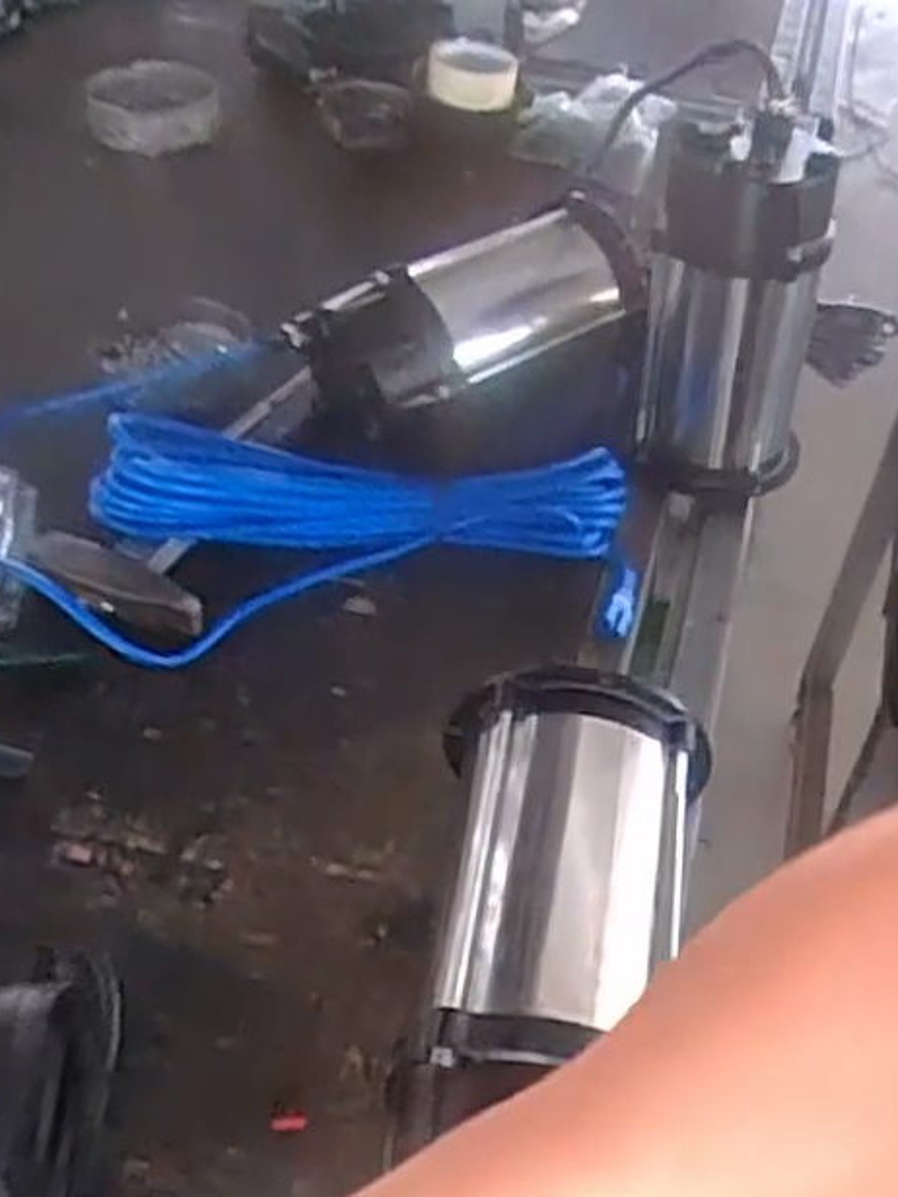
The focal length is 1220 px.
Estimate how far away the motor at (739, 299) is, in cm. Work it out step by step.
Edge pixels: (759, 111), (711, 490)
Actual size ≈ 27.8 cm
Size in pixels = √((759 - 711)² + (490 - 111)²) = 382 px
Depth = focal length × actual size / size in pixels = 1220 × 27.8 / 382 = 88.8 cm
